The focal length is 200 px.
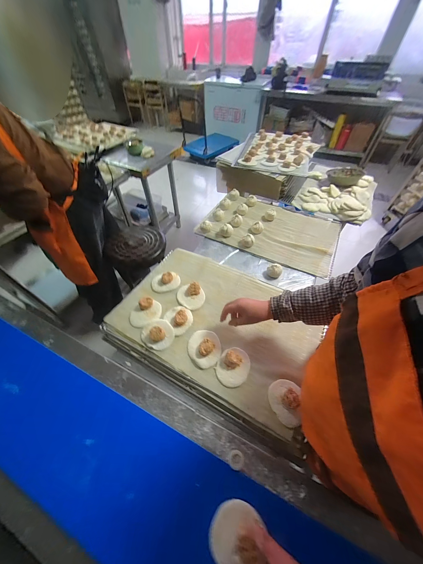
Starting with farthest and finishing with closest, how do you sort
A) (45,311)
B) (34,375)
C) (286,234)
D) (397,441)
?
(45,311) > (286,234) > (34,375) > (397,441)

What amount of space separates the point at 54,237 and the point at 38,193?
0.867 ft

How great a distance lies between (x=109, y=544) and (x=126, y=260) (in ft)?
2.97

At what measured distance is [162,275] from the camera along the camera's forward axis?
68.9 cm

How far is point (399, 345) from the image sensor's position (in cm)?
19.6

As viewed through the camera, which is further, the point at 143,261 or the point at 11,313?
the point at 143,261

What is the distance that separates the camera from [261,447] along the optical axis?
1.477 ft

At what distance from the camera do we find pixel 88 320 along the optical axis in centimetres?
145.9

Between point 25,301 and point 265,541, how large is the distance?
5.740 ft

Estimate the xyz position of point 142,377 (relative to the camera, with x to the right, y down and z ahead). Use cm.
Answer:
(-18.7, 25.8, 53.4)

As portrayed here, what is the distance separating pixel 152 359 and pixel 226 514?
0.34 metres

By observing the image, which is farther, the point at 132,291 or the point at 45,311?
the point at 45,311

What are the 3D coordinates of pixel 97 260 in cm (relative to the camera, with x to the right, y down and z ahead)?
(-59.0, -11.0, 102.7)

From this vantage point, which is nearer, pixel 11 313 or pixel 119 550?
pixel 119 550

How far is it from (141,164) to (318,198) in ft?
4.22

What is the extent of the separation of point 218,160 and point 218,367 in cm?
114.0

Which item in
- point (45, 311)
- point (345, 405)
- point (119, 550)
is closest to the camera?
point (345, 405)

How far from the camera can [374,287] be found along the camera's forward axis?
232mm

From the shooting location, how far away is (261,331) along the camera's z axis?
59.0cm

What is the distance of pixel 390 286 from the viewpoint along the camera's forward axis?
214 mm

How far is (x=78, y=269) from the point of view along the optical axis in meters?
0.98

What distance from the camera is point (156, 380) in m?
0.53

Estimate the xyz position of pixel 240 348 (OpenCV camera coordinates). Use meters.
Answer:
(0.082, 0.186, 0.555)
